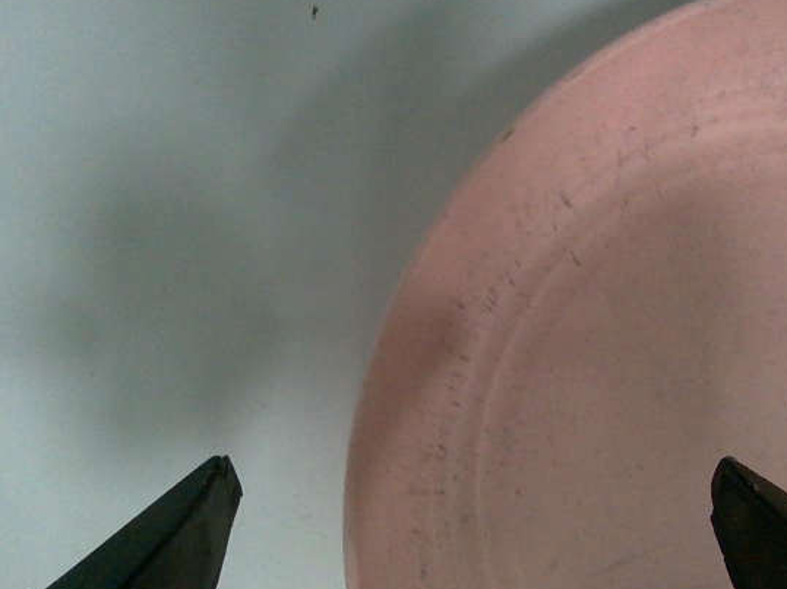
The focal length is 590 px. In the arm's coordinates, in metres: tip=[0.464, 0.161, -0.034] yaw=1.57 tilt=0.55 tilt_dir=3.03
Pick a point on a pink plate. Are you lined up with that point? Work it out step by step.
Pink plate: at (635, 301)
Going straight down, the gripper lands at: (435, 432)
Error right in the image ≈ 0.051 m
Error up in the image ≈ 0.033 m
Image right, in the arm's axes = (cos(yaw), sin(yaw)) = (cos(1.57), sin(1.57)) = (0.001, 1.000)
Image up, in the arm's axes = (-sin(yaw), cos(yaw)) = (-1.000, 0.001)
Move = error right × image right + error up × image up = 0.051 × (0.001, 1.000) + 0.033 × (-1.000, 0.001) = (-0.033, 0.051) m
New position = tip + move = (0.464, 0.161) + (-0.033, 0.051) = (0.431, 0.212) m
Length of the move = √((-0.033)² + 0.051²) = 0.061 m
Lined up (within 0.02 m)? 0.061 ≥ 0.02, so no
